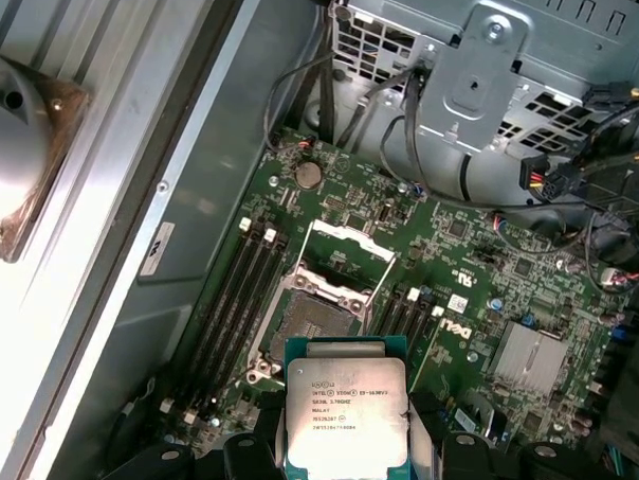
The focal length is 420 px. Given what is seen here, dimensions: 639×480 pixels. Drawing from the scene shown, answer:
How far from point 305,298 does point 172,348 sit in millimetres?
110

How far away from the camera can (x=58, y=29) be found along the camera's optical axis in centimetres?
35.7

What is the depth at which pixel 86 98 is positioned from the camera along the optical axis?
1.135ft

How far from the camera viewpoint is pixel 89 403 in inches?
8.95

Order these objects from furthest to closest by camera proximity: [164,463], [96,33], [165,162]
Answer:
[96,33] > [165,162] > [164,463]

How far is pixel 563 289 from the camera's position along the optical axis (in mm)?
319

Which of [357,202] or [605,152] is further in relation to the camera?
[357,202]

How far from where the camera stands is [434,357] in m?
0.320

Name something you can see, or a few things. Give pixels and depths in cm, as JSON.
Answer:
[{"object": "thin silver metal cpu cover", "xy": [352, 240], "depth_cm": 32.6}]

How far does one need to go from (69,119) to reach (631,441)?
469 mm

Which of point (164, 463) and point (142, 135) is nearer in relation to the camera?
point (164, 463)

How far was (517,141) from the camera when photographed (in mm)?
329

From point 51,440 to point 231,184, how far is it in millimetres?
180

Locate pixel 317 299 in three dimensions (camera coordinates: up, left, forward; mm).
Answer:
(-45, 1, 320)

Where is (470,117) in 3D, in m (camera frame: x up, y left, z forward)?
(0.072, -0.089, 0.246)

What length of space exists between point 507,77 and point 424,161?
0.329ft

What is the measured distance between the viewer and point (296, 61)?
0.318 meters

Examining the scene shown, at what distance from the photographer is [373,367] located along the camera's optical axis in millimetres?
145
